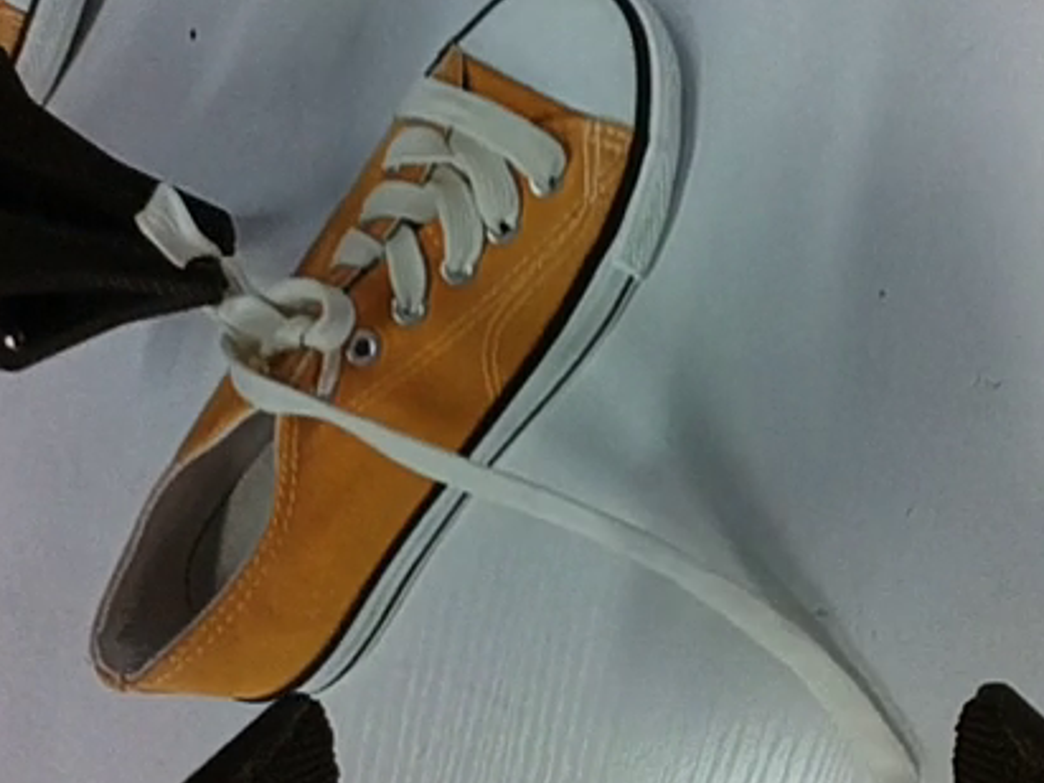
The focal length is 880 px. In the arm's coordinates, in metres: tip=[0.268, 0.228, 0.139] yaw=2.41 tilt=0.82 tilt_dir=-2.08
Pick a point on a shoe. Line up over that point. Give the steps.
Shoe: at (24, 13)
Spot straight below the gripper: (775, 647)
Offset right in the picture ≈ -0.328 m
Offset up in the picture ≈ 0.253 m
Picture right, in the arm's axes = (cos(yaw), sin(yaw)) = (cos(2.41), sin(2.41)) = (-0.744, 0.668)
Picture up, in the arm's axes = (-sin(yaw), cos(yaw)) = (-0.668, -0.744)
Move = offset right × picture right + offset up × picture up = -0.328 × (-0.744, 0.668) + 0.253 × (-0.668, -0.744) = (0.075, -0.407) m
New position = tip + move = (0.268, 0.228) + (0.075, -0.407) = (0.343, -0.179) m
Distance to move = √(0.075² + (-0.407)²) = 0.414 m
Lined up before moving (within 0.02 m)? 0.414 ≥ 0.02, so no
